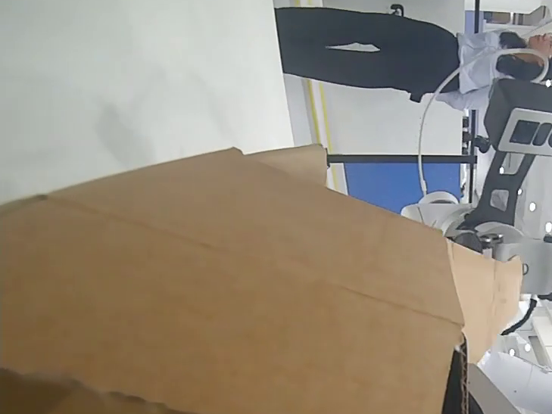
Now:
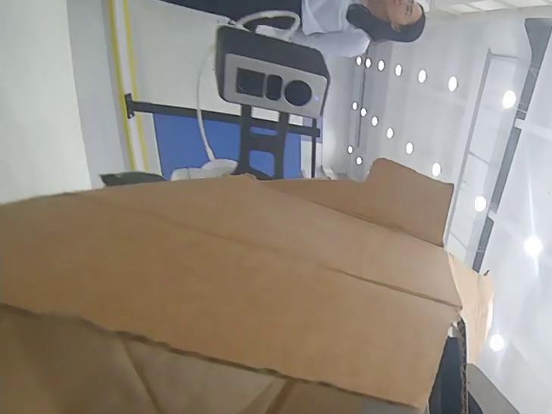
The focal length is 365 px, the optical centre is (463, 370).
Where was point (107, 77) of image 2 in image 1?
[310, 140]
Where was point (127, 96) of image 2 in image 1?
[323, 151]
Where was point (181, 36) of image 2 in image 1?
[361, 93]
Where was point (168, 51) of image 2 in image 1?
[352, 108]
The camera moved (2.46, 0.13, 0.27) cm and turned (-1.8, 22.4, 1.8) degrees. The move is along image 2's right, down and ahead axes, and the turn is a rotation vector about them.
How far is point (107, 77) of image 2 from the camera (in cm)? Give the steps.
In image 1: (310, 140)
Lens distortion: too large to triangulate
Estimated depth ≈ 175.5 cm
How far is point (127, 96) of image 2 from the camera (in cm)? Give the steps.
In image 1: (323, 151)
Lens distortion: too large to triangulate
Estimated depth ≈ 192.6 cm
